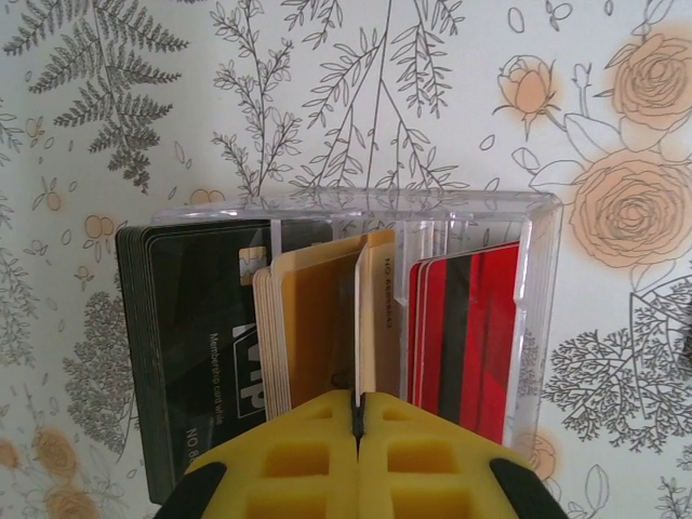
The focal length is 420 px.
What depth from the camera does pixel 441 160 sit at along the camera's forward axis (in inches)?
6.06

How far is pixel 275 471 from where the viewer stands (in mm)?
71

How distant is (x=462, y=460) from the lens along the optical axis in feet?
0.21

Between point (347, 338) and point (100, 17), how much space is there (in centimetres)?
16.7

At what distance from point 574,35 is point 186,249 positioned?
0.14 meters

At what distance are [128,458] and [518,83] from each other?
25.9 centimetres

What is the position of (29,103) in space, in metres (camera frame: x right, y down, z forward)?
(-0.146, -0.072, 0.191)

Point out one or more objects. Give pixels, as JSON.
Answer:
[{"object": "thin cream card", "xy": [364, 324]}]

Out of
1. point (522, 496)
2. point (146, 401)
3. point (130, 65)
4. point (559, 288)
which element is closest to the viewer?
point (522, 496)

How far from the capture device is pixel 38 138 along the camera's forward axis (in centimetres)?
19.4

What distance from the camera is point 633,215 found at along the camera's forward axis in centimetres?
14.3

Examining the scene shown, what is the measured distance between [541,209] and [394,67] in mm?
73

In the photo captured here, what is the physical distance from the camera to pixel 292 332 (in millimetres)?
110

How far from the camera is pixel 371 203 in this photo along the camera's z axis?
153 millimetres

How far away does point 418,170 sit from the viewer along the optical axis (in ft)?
0.51

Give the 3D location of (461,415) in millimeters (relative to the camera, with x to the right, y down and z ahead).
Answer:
(35, 48, 131)

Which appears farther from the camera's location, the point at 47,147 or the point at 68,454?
the point at 68,454

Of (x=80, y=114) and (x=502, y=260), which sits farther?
(x=80, y=114)
